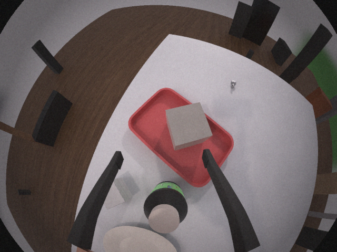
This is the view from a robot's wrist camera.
[request] The cube seen at (187, 125) is how far from the spot at pixel (178, 57) (m)? Number only.
[reply] 0.230
[request] I want to know how far the bottle seen at (165, 208) is from the camera. I need it in m. Number only.
[reply] 0.092
[request] what is distance of the tray seen at (161, 141) to the camera
I need it in m. Number only.
[reply] 0.222
